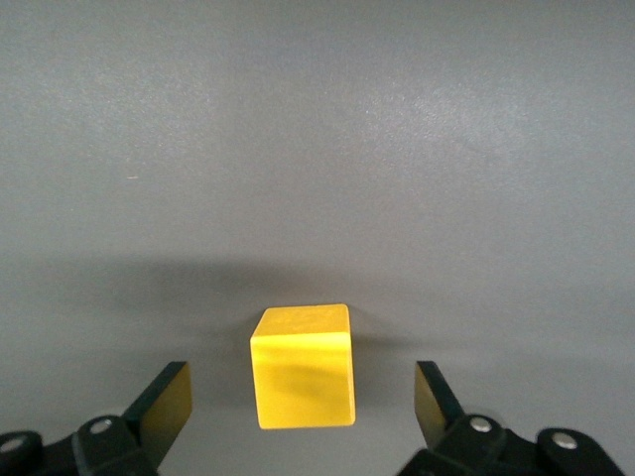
(1) Distance of the yellow block at (x=304, y=365) from the lens?
Solution: 18.5 cm
(2) Depth to the spot at (x=509, y=257), please.
Solution: 22.7 cm
(3) In this picture, how far from the camera is the spot at (x=469, y=324)?
Solution: 23.3 cm
